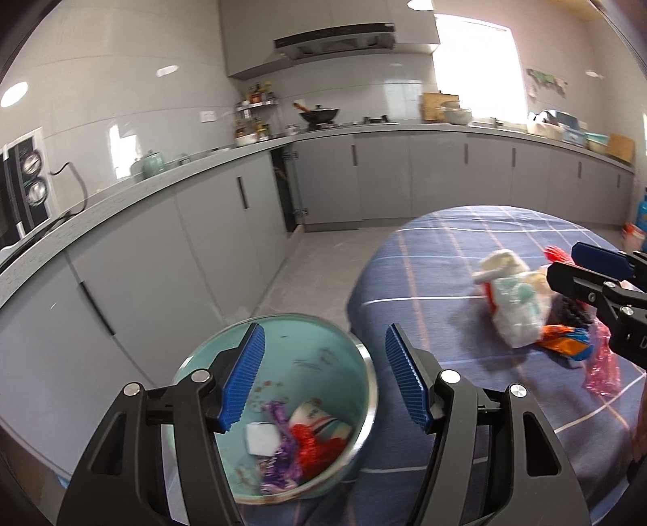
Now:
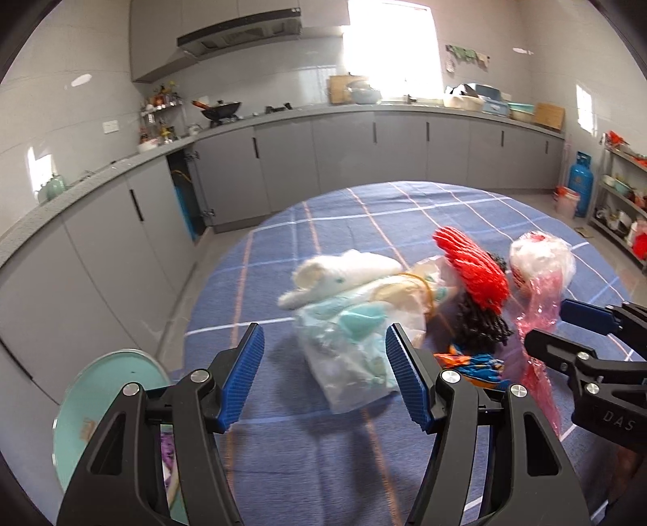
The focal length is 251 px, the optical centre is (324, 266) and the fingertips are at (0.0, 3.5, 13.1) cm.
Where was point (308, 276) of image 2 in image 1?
[498, 260]
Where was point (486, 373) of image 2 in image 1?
[582, 337]
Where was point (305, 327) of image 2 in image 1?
[500, 290]
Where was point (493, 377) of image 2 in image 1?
[586, 340]
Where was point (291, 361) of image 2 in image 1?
[464, 324]
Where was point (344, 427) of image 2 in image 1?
[505, 367]
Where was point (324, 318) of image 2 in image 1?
[507, 287]
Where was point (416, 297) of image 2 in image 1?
[545, 286]
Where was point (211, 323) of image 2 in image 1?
[391, 295]
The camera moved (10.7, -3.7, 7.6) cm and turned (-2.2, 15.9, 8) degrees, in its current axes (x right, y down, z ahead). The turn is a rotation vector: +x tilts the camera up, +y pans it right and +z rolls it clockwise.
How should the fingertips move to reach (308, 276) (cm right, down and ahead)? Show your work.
Same point in image 1: (498, 260)
Lens distortion: too large to triangulate
Estimated depth ≈ 14.2 cm
Right of the camera = (x − centre x) × depth ÷ focal length = (308 − 324) × 14.2 ÷ 251 = -0.9 cm
Down from the camera = (y − centre y) × depth ÷ focal length = (276 − 266) × 14.2 ÷ 251 = 0.6 cm
Offset = (right, down, depth) − fingertips = (-0.9, 0.6, 14.2) − (0.0, 3.5, 13.1) = (-0.9, -2.9, 1.1) cm
Between the fingers? no
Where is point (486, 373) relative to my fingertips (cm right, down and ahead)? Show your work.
Same point in image 1: (582, 337)
Lens distortion: too large to triangulate
Estimated depth ≈ 12.2 cm
Right of the camera ≈ 10.2 cm
Down from the camera ≈ 6.7 cm
Offset = (right, down, depth) − fingertips = (10.2, 6.7, 12.2) − (0.0, 3.5, 13.1) = (10.2, 3.2, -0.9) cm
Between the fingers? no
